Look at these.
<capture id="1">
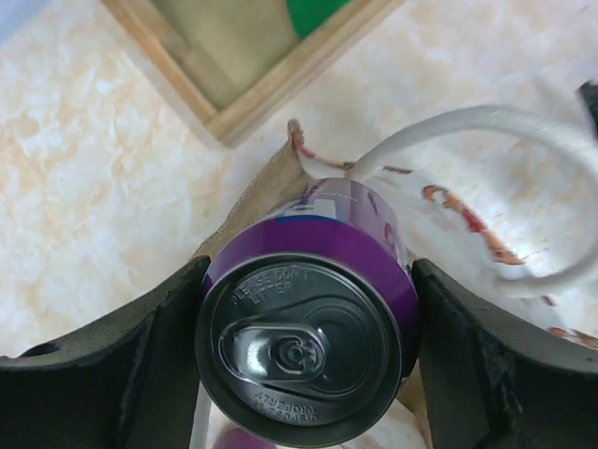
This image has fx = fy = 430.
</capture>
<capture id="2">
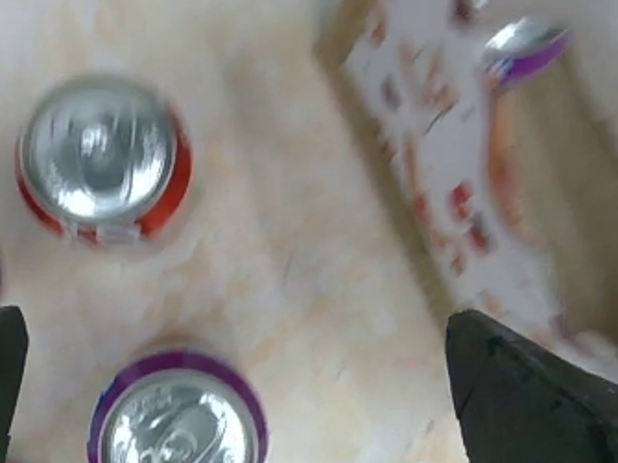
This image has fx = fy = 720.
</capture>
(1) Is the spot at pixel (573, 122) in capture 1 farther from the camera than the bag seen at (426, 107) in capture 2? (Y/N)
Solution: Y.
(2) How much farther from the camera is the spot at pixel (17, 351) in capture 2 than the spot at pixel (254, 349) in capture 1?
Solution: 3.3 cm.
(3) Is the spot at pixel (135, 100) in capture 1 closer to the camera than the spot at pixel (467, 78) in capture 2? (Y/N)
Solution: N.
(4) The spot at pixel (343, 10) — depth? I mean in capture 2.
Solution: 32.5 cm.
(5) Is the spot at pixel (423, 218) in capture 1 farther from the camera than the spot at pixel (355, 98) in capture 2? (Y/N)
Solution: N.
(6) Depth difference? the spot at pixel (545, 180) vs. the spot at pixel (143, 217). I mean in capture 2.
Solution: 14.2 cm.
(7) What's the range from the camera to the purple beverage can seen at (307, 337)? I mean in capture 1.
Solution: 10.6 cm.
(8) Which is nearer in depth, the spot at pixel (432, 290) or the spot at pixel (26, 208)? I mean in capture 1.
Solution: The spot at pixel (432, 290).
